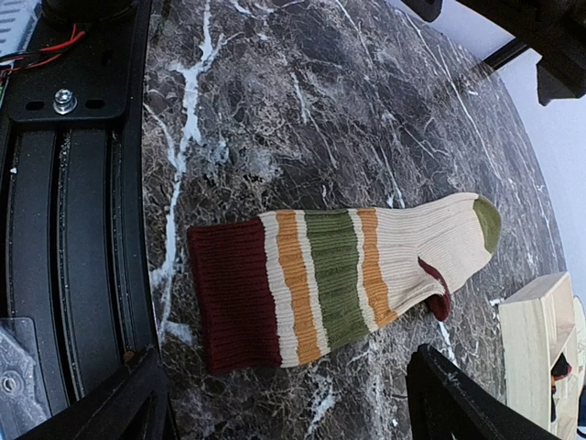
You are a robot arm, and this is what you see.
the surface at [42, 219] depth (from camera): 121 millimeters
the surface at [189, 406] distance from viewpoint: 129 millimeters
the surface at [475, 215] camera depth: 277 millimeters
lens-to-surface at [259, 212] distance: 178 millimeters
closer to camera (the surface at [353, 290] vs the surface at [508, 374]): The surface at [353, 290]
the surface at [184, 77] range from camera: 180 millimeters
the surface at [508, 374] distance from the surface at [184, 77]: 406 millimeters
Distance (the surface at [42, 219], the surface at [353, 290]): 176 millimeters
